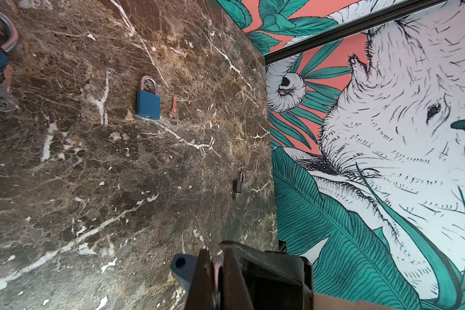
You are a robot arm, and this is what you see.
Suppose the lens faces north horizontally: is the padlock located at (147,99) more to the west or east of the image centre?
1. west 2. east
Answer: 1.
To tow the padlock toward the nearer side edge of the picture, do you pull it right?
1. no 2. yes
Answer: 1.
